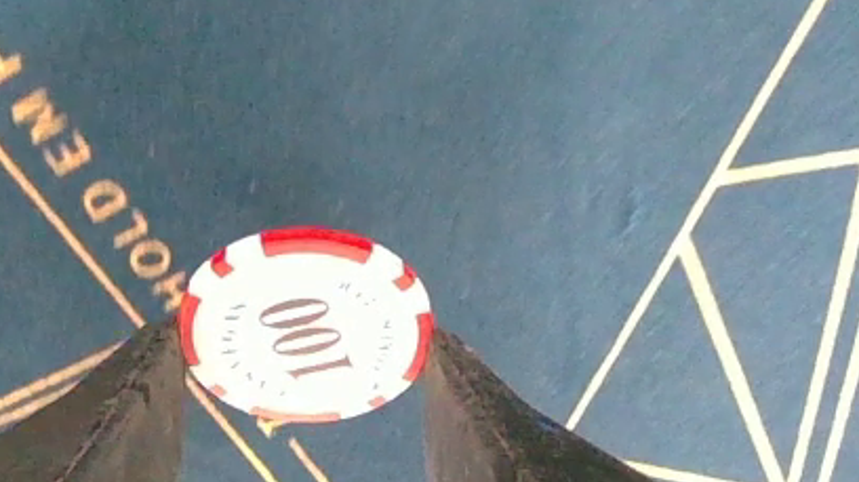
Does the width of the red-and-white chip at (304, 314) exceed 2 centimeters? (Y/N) Y.
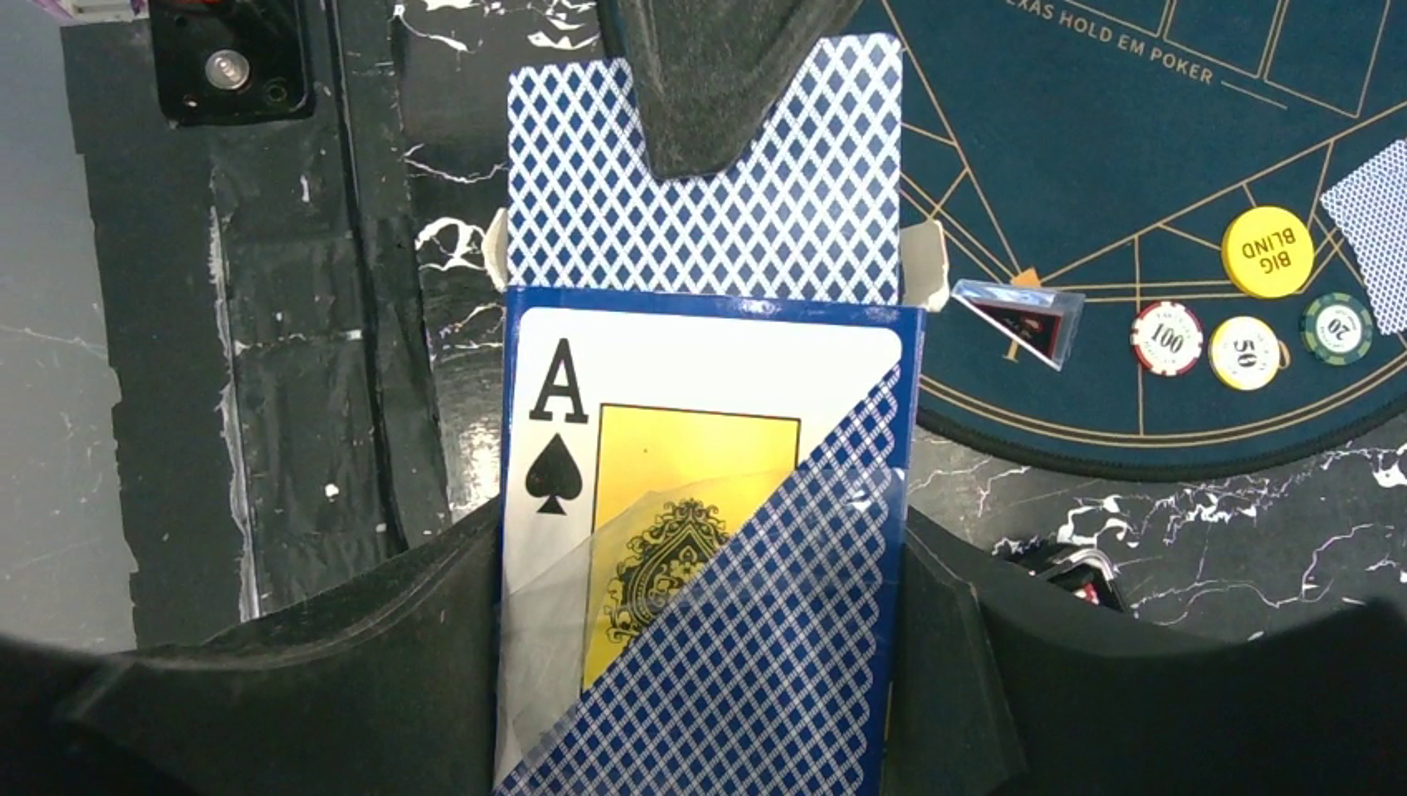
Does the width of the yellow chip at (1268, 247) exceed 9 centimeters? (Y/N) N.
